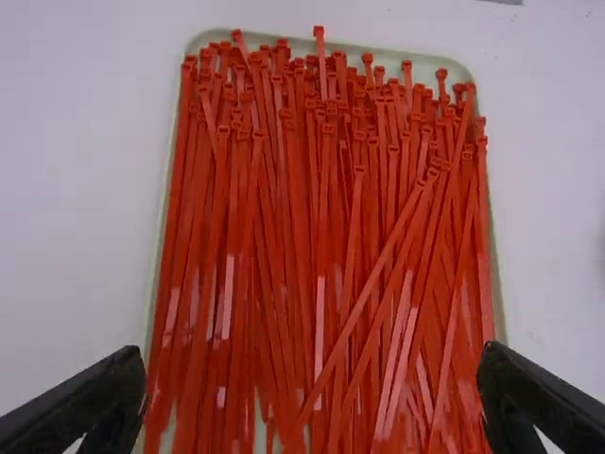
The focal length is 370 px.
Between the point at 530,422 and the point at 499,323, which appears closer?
the point at 530,422

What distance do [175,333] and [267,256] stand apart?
82 mm

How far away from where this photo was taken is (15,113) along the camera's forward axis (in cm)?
27.7

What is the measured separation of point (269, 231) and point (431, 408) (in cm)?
16.9

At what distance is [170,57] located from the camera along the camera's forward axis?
311mm

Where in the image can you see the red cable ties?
[321,236]

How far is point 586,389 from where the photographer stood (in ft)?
0.945

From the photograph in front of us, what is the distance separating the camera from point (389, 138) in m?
0.307

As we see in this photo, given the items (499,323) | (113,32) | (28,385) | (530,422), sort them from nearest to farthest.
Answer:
(530,422) → (28,385) → (499,323) → (113,32)

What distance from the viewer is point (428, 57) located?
13.50 inches

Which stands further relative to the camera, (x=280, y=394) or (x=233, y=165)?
(x=233, y=165)

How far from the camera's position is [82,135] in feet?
0.919

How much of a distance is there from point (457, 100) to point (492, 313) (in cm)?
19.2

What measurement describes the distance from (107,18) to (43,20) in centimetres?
4.8

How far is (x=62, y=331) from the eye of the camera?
0.792 ft

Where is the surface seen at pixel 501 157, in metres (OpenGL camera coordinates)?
(0.175, 0.067, -0.336)

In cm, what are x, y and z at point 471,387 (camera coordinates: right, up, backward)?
(11.6, -11.4, -26.5)

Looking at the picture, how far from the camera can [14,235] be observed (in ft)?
0.831
